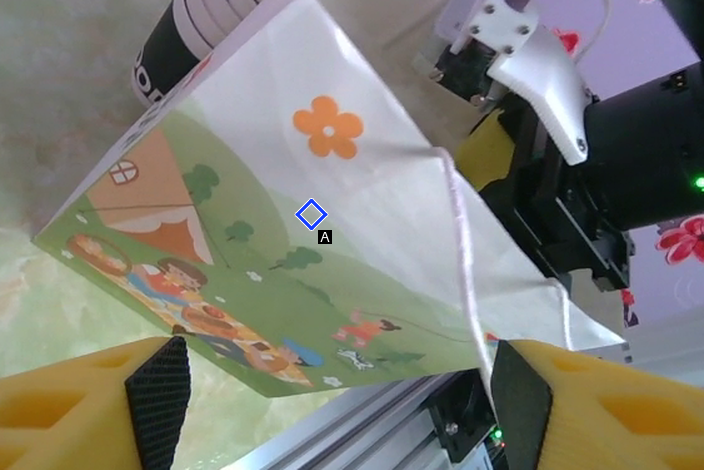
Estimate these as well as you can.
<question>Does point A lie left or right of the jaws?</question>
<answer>left</answer>
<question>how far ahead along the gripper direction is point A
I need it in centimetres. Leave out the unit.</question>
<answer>9.4</answer>
